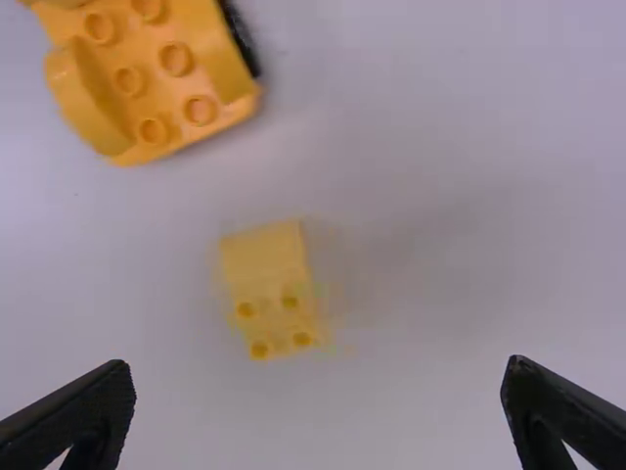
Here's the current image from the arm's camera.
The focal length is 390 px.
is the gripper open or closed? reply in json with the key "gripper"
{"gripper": "open"}
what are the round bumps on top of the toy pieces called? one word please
studs
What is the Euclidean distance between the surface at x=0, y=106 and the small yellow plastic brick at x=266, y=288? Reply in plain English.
0.118 metres
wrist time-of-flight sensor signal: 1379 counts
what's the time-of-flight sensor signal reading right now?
it's reading 1379 counts.
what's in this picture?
a small yellow toy brick and part of a bigger orange-yellow toy piece sit on a pale surface, with two black gripper fingers at the bottom edges.
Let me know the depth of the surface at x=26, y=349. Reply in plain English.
Roughly 0.170 metres.
